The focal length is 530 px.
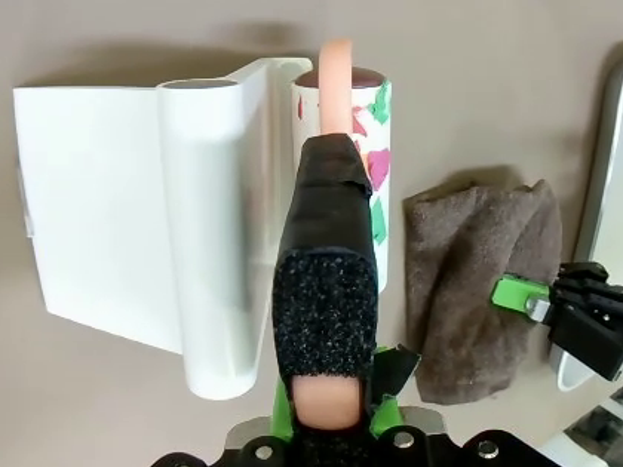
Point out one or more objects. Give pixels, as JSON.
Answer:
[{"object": "roller", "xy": [365, 147]}]

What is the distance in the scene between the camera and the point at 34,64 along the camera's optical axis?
19.2 cm

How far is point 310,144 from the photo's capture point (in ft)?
0.52

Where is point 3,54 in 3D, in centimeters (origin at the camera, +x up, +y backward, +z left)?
(7.3, -18.4, 12.5)

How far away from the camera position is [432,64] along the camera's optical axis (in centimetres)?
30.1

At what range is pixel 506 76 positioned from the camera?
0.34 metres

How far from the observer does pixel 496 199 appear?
33.1 centimetres

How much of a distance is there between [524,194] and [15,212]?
0.29m

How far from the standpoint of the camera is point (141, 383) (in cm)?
27.2

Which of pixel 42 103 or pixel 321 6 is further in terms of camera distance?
pixel 321 6

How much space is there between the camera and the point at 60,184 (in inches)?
7.72

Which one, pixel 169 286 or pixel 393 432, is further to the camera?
pixel 169 286

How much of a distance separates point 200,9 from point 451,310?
0.24m

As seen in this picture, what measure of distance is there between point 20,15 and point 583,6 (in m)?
0.39

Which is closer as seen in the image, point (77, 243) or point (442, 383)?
point (77, 243)

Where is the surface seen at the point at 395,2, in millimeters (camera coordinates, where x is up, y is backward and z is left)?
(127, -272, -44)

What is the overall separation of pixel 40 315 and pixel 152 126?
0.12 metres

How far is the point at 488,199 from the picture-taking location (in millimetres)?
335
